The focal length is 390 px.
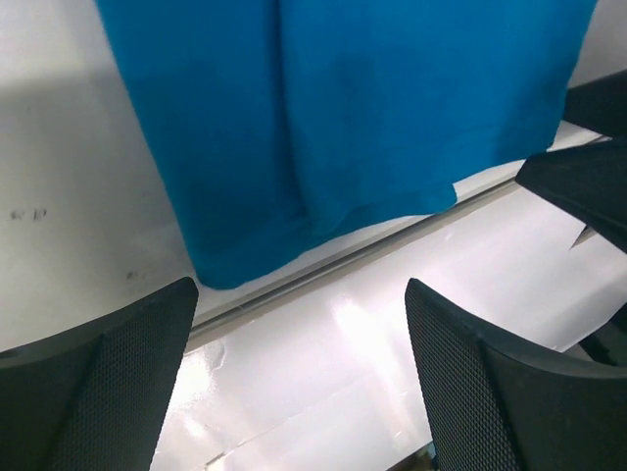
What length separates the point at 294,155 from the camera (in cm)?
12.9

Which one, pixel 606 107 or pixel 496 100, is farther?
pixel 606 107

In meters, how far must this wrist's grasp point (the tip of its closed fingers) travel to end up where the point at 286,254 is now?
0.013

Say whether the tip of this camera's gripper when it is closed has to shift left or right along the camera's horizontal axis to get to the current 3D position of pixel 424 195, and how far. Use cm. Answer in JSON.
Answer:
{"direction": "right", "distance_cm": 5.6}

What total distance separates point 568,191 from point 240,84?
0.128 metres

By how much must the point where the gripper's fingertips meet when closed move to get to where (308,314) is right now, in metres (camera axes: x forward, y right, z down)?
(0.055, 0.003, 0.023)

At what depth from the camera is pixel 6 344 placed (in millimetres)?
132

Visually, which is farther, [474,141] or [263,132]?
[474,141]

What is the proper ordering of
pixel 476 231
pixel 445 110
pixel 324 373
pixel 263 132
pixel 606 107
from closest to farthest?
1. pixel 263 132
2. pixel 445 110
3. pixel 606 107
4. pixel 476 231
5. pixel 324 373

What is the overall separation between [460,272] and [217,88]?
0.711 ft

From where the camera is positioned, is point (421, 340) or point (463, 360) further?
point (421, 340)

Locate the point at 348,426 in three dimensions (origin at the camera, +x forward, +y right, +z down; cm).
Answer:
(37.2, 3.4, 18.1)

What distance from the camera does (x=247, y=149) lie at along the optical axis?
122 millimetres

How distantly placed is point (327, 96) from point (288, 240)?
0.184ft

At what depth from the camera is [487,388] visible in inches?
3.10

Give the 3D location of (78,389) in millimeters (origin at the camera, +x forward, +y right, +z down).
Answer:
(76, -47, 30)

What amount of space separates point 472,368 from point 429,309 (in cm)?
3.3

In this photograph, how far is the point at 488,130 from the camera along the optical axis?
16.8 centimetres

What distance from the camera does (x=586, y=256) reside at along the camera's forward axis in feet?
1.328

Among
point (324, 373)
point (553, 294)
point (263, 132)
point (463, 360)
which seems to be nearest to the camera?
point (463, 360)

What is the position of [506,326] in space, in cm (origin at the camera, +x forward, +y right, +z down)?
(42.6, 21.5, 9.7)

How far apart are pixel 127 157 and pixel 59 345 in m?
0.056

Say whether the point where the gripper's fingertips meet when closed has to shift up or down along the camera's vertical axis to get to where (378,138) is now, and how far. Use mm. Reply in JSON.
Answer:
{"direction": "up", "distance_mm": 54}

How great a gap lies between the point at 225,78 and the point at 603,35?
19.2 centimetres

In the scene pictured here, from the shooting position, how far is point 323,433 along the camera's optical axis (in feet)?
1.145

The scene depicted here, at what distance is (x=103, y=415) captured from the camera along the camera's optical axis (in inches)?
3.34

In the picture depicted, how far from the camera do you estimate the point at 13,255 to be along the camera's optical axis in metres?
0.114
